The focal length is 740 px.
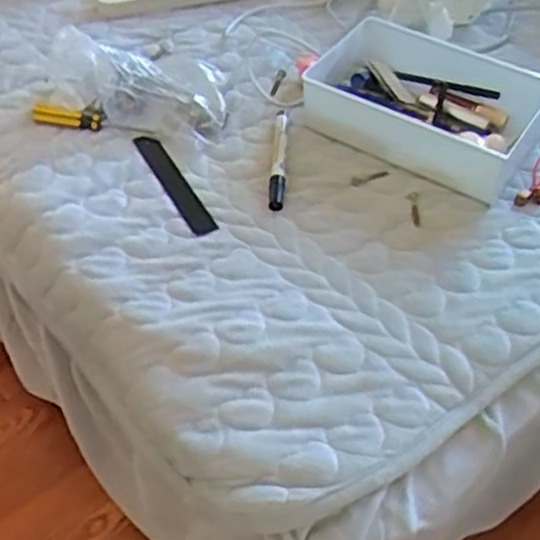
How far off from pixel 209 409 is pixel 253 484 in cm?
7.0

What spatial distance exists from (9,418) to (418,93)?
689mm

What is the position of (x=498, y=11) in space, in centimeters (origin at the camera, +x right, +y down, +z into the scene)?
(28.2, -31.9, 92.2)

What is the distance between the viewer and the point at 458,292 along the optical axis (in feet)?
2.073

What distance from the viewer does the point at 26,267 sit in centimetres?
67.9

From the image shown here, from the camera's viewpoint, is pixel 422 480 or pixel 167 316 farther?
pixel 167 316

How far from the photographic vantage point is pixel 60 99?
0.769 metres

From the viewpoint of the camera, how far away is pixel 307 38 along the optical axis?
0.882 metres

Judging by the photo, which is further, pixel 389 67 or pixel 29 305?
pixel 389 67

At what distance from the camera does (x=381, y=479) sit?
0.528 m

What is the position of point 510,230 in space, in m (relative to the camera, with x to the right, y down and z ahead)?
(0.223, -0.037, 0.686)

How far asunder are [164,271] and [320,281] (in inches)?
5.31

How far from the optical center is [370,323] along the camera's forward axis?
2.011 ft

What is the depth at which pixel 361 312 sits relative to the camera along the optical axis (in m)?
0.621

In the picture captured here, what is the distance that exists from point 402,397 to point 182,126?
36.3 centimetres

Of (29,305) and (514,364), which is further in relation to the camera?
(29,305)

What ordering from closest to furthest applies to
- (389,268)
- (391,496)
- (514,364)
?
(391,496)
(514,364)
(389,268)

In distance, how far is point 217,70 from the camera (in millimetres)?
820

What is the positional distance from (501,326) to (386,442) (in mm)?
146

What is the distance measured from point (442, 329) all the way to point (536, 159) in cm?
25.7

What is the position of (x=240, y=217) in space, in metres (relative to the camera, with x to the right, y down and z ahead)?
(-0.027, -0.049, 0.692)

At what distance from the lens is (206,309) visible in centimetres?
61.5

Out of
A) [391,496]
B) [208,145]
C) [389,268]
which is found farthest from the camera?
[208,145]
